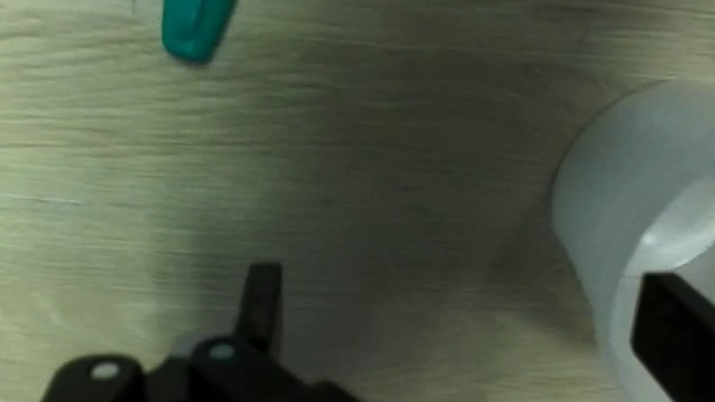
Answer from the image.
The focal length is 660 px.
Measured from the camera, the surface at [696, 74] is 246 millimeters away.
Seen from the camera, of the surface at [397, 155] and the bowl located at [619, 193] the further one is the surface at [397, 155].
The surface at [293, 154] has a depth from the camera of 238 millimeters.
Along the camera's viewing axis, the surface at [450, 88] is 236 millimeters out.
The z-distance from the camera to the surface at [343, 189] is 246 millimeters.
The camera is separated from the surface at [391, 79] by 232 millimeters.
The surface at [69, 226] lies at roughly 238 millimeters from the camera.
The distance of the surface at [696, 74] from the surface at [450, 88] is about 89 millimeters.
